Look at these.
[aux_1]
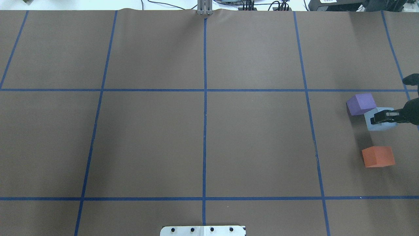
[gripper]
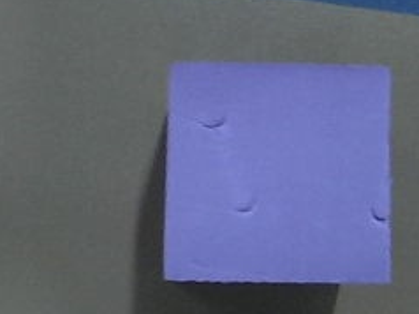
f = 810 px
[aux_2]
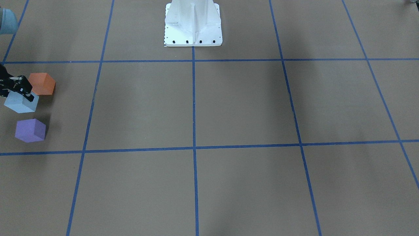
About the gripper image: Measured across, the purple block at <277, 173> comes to 6 centimetres.
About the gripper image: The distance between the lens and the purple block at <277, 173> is 20 centimetres.
